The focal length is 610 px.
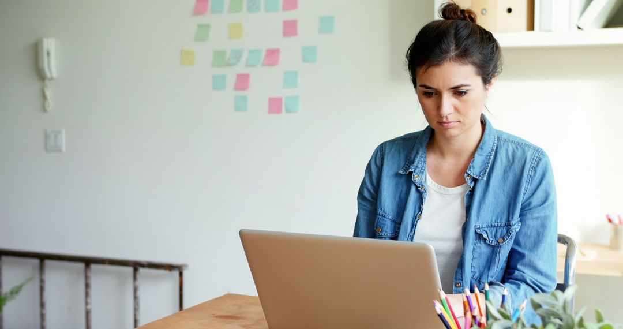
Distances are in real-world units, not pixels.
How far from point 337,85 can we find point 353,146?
9.3 inches

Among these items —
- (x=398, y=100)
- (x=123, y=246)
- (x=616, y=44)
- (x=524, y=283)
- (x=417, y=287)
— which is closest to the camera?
(x=417, y=287)

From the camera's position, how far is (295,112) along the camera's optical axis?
2.36m

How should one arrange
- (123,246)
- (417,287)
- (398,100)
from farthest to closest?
(123,246)
(398,100)
(417,287)

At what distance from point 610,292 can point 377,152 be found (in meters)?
1.09

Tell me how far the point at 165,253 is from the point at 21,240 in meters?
0.80

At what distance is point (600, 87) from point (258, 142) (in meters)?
1.25

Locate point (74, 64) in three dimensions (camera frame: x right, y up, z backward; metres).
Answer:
(-1.07, 0.45, -2.74)

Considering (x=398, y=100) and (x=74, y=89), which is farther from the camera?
(x=74, y=89)

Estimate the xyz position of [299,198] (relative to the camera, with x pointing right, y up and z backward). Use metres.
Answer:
(-0.05, -0.13, -2.38)

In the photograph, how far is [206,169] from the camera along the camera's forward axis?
2.53m

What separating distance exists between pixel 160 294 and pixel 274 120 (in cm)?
93

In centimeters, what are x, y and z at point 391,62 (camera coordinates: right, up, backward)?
(29, 37, -220)

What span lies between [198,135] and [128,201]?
18.7 inches

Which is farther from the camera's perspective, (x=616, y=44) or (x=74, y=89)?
(x=74, y=89)

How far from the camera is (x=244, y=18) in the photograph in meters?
2.41

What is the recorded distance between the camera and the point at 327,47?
2.29 m

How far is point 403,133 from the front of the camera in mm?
2193

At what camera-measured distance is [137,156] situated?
104 inches

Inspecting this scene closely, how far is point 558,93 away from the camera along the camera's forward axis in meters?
2.02

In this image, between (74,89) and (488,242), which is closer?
(488,242)

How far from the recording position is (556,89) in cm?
202

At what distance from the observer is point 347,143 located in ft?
7.50
